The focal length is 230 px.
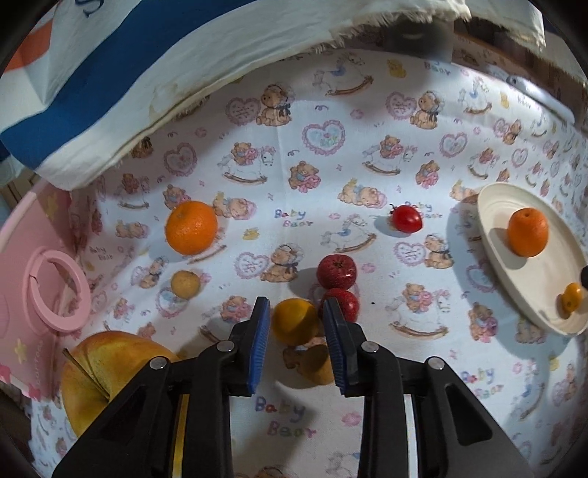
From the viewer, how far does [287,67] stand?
0.13m

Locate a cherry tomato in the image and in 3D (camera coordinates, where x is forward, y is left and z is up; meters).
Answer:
(406, 218), at (0.172, -0.095, 0.023)

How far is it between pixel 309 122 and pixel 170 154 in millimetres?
128

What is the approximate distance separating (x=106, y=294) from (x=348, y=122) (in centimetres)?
30.7

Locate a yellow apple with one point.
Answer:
(107, 374)

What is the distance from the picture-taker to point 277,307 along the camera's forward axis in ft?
0.42

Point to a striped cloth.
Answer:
[110, 72]

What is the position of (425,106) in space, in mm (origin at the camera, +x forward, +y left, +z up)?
(142, -114, 120)

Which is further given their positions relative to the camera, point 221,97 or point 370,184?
point 370,184

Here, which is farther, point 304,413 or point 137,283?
point 137,283

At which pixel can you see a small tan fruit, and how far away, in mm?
(185, 283), 156 mm

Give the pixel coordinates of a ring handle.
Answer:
[54,291]

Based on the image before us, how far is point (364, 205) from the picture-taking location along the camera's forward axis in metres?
0.21

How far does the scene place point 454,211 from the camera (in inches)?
7.53

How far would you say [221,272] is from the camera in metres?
0.18

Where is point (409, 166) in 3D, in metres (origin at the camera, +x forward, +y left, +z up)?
(0.191, -0.114, 0.078)

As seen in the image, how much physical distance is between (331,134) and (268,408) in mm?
205

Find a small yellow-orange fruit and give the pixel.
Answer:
(294, 324)

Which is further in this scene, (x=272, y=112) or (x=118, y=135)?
(x=272, y=112)

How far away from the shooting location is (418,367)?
65 mm

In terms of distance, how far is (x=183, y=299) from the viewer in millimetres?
166

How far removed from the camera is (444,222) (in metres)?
0.18

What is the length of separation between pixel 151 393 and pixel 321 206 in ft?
0.66
